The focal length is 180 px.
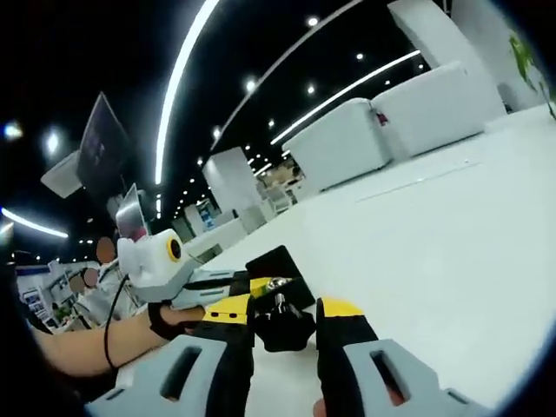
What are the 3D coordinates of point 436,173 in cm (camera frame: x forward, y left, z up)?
(28.2, -30.9, 7.5)

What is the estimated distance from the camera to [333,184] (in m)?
0.81

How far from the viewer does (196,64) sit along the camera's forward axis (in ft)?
5.67

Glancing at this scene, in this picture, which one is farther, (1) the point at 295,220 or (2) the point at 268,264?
(1) the point at 295,220

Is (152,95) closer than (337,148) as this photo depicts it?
No

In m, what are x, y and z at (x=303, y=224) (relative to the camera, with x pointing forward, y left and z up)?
(0.464, -0.042, -0.038)

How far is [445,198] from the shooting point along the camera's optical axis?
0.613 ft

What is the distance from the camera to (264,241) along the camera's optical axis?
19.27 inches

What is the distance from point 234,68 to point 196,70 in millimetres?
618

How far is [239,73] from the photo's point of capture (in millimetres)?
2347

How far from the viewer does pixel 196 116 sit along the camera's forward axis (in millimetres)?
2840

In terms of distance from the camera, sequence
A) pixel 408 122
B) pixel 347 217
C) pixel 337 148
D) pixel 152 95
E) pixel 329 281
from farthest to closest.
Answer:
1. pixel 152 95
2. pixel 337 148
3. pixel 408 122
4. pixel 347 217
5. pixel 329 281

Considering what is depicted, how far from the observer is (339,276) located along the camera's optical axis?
18.2cm

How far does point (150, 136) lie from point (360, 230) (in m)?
3.49

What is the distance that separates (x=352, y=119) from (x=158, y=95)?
265.7cm

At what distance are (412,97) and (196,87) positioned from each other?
2964 mm

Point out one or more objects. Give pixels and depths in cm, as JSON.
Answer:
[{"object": "knob", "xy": [285, 327], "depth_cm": 8.8}]

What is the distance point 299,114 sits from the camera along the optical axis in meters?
4.23
